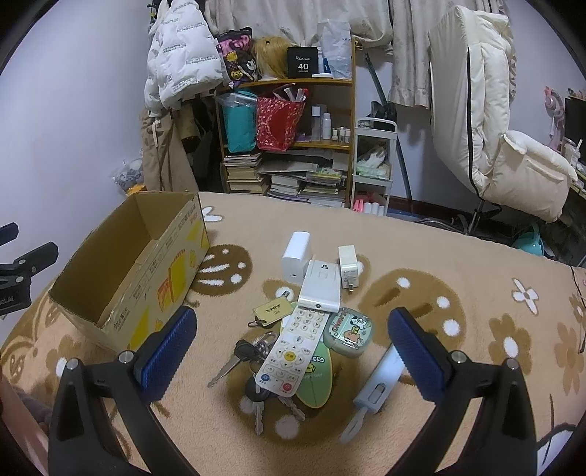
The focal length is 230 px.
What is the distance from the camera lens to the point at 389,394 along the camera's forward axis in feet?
0.612

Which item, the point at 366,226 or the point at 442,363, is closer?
the point at 442,363

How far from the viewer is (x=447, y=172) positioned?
3.512 feet

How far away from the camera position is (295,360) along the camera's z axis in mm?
207

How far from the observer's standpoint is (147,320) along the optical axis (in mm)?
204

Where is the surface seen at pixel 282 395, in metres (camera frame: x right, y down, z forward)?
(-0.008, 0.141, 0.174)

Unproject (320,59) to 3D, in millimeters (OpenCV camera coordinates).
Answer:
(133, -837, 774)

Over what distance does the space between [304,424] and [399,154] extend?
1324 millimetres

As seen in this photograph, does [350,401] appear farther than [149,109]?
No

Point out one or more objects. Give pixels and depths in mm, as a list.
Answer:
- wooden shelf (323, 144): 991 mm
- white charger block (296, 253): 308 mm
- white remote (293, 351): 215 mm
- tan tag (272, 312): 280 mm
- empty cardboard box (109, 289): 275 mm
- pale blue stick (379, 384): 182 mm

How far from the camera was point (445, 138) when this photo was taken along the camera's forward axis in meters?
0.635

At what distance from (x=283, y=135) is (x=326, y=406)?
982 mm

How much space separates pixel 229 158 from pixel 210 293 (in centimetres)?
96.5

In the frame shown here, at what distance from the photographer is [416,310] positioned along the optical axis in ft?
0.884

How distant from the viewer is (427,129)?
977 mm

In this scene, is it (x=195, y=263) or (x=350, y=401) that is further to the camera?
(x=195, y=263)

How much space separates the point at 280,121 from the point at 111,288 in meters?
0.887

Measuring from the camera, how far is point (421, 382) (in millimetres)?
63
